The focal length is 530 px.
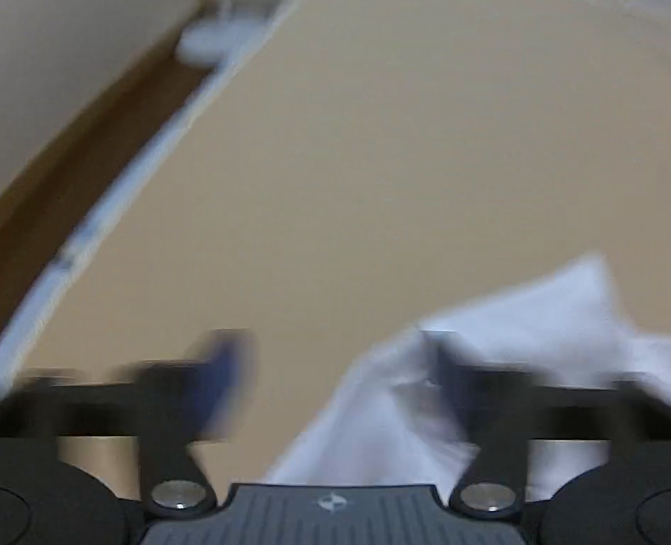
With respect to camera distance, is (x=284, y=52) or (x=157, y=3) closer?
(x=284, y=52)

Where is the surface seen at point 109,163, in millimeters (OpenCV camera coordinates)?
(-694, -321, 1482)

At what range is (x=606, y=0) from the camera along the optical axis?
1.067 m

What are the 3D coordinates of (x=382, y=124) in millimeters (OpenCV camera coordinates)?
(66, -208, 722)

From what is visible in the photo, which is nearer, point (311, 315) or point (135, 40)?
point (311, 315)

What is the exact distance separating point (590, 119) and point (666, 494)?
0.798m

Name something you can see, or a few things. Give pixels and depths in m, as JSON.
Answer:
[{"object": "broad tan bed", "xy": [422, 138], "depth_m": 0.699}]

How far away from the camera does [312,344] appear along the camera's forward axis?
1.634 feet

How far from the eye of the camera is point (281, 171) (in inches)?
26.12

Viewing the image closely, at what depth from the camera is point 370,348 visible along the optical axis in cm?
49.2

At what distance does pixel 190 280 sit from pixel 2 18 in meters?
1.169

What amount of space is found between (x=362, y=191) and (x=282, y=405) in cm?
29.0

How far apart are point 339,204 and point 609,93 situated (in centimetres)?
54.0

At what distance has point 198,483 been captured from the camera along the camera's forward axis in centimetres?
6.6

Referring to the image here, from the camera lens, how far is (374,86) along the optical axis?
31.17 inches

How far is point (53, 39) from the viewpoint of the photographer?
131.0 centimetres

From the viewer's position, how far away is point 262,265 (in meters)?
0.563
